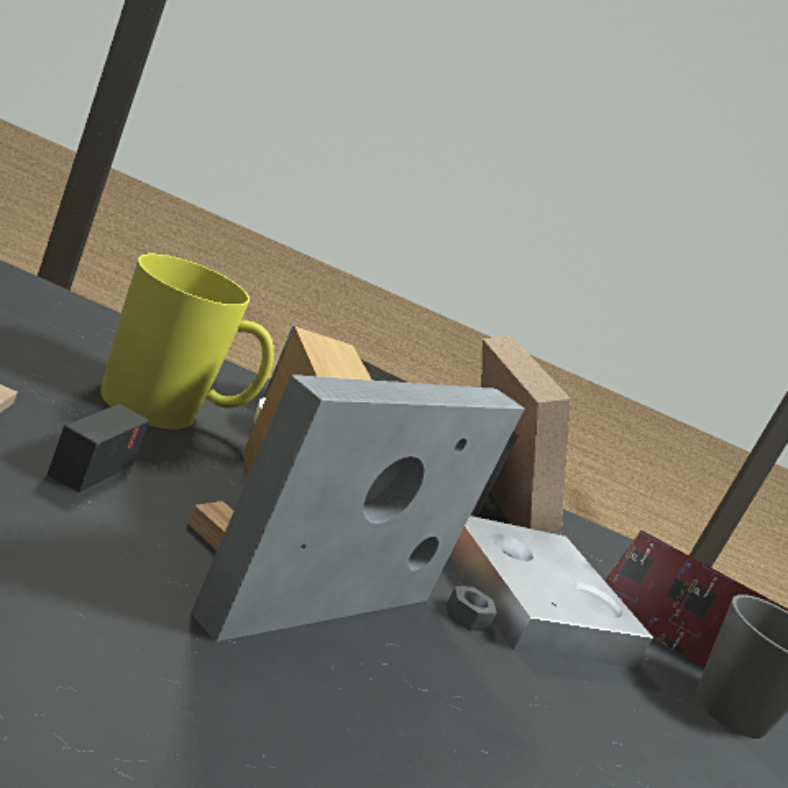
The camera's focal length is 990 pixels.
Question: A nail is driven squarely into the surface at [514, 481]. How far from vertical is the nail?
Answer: Approx. 65°

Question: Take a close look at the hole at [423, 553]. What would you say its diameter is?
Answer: Approx. 3.0 centimeters

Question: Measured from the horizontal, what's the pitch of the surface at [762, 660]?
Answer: Approx. 81°

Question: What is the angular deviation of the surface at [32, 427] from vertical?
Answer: Approx. 90°

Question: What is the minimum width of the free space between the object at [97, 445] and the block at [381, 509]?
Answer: Approx. 13.4 centimeters

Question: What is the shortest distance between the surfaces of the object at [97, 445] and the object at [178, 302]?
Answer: Approx. 6.8 centimeters

